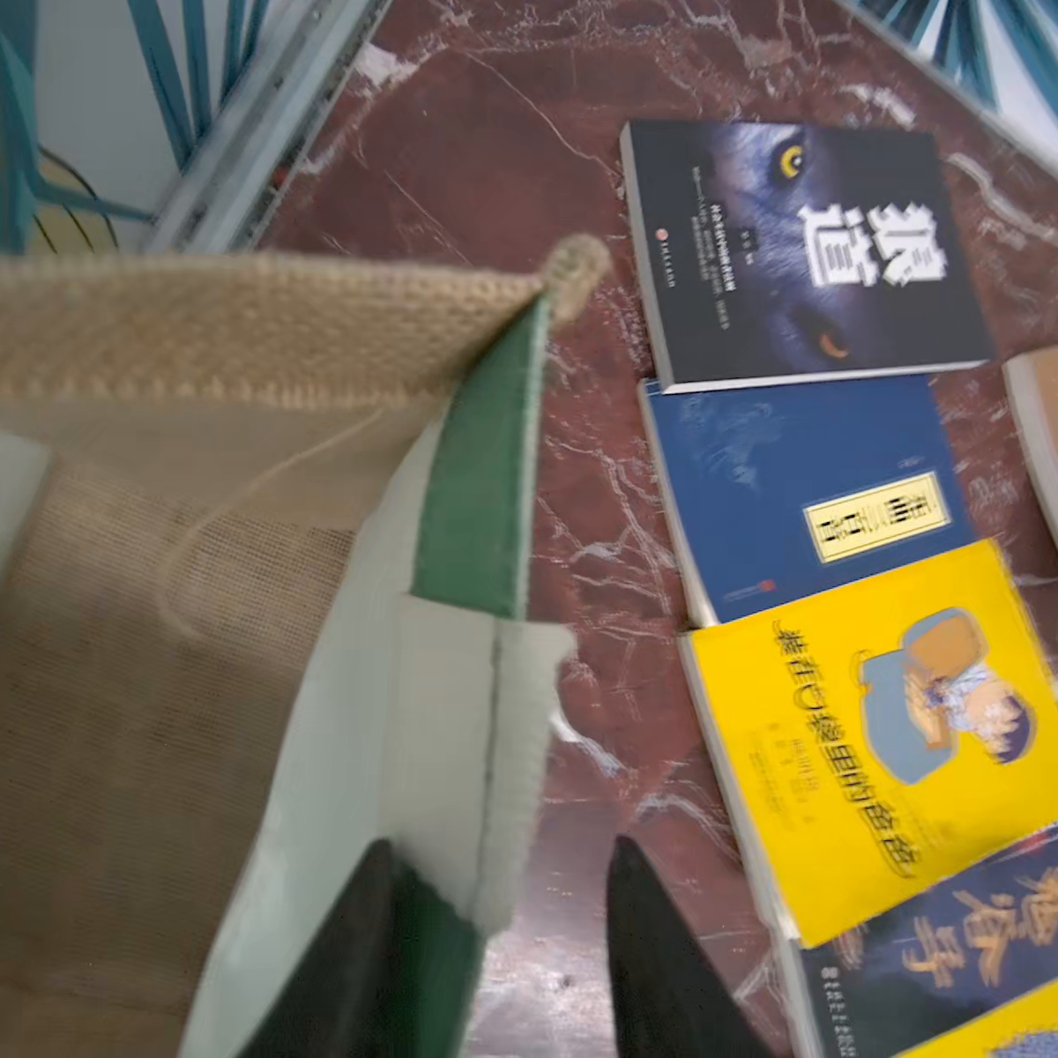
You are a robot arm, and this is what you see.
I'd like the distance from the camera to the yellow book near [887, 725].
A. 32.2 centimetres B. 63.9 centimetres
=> A. 32.2 centimetres
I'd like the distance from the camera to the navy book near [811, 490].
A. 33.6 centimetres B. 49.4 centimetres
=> A. 33.6 centimetres
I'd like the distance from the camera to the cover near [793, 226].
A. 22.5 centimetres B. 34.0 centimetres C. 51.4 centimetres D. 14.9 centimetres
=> B. 34.0 centimetres
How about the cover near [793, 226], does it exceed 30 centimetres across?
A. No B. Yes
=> A. No
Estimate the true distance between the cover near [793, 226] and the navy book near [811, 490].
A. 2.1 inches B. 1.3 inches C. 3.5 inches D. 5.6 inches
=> D. 5.6 inches
